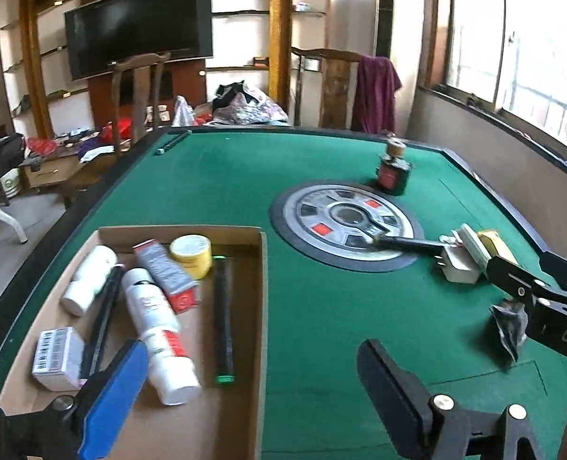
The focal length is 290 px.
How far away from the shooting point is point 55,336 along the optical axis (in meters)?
0.171

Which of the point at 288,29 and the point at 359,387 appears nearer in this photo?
the point at 359,387

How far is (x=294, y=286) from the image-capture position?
299mm

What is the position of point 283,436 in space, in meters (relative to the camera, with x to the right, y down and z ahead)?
(0.004, 0.148, 0.172)

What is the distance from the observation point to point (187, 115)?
5.944 ft

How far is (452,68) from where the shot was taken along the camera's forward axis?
1.653m

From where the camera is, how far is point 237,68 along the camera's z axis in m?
2.027

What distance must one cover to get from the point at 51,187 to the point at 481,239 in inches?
111.73

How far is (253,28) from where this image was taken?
1.846 meters

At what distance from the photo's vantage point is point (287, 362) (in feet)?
0.741

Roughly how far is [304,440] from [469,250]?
0.300 m

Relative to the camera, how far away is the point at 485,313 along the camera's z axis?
0.912ft

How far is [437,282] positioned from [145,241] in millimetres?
350

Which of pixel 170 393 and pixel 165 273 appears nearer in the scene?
pixel 170 393

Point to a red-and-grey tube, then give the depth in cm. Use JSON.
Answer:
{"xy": [167, 274], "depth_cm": 25.2}

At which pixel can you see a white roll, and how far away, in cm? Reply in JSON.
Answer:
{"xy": [91, 275], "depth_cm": 24.2}

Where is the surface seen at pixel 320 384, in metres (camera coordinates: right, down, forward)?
(0.033, 0.123, 0.210)

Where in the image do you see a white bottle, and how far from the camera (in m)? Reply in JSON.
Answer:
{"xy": [158, 333], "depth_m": 0.192}

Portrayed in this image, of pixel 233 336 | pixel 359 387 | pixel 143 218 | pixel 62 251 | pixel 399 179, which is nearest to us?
pixel 359 387

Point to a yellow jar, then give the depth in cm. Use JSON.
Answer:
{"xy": [192, 255], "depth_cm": 27.2}

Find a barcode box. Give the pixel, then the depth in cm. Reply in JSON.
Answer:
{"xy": [55, 359], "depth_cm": 15.5}

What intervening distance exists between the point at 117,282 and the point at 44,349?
11.0cm
